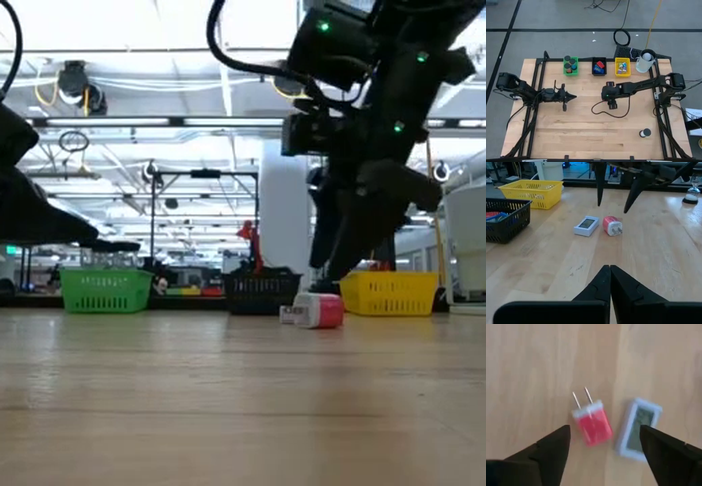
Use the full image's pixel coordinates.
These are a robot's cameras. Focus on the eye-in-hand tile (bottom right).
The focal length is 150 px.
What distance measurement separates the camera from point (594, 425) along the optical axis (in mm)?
128

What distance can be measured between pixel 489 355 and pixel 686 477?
17.3cm

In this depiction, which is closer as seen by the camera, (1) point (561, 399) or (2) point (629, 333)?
(1) point (561, 399)

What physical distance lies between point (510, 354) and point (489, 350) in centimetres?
1.8

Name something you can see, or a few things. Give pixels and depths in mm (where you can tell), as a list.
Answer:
- red plug adapter (593, 423): 127 mm
- grey screen (638, 429)

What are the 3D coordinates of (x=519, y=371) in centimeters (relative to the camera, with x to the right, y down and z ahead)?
(-7.3, -3.3, 13.9)

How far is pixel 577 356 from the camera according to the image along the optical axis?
0.15 m

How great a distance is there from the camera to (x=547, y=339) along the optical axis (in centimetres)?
14.7

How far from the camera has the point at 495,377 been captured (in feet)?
0.44

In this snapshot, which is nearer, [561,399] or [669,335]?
[561,399]

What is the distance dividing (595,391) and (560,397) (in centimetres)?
3.8

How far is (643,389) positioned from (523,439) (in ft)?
0.47

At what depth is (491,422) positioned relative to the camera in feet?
0.43

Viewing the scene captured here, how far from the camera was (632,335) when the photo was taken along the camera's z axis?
0.17 meters

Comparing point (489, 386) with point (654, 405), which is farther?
point (654, 405)

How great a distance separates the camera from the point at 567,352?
0.15m

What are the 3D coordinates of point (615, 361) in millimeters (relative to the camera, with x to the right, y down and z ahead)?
(24, -49, 166)

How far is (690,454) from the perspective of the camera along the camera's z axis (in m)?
0.06
